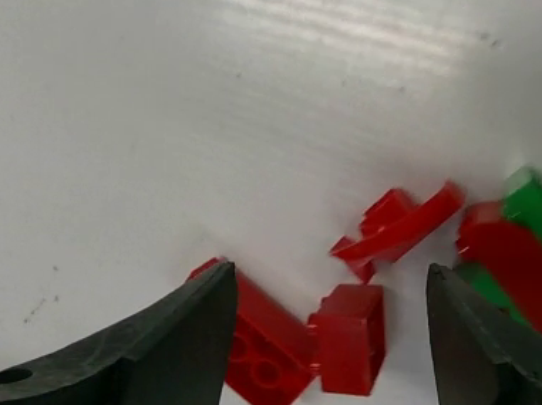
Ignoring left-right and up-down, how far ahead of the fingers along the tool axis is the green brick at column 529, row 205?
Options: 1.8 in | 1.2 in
1.2 in
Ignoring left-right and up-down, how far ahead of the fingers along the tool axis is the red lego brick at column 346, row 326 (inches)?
0.5 in
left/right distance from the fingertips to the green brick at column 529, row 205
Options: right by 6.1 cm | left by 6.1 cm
right by 6.1 cm
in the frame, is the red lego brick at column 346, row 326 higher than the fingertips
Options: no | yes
no
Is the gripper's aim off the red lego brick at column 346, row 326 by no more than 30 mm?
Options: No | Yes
No
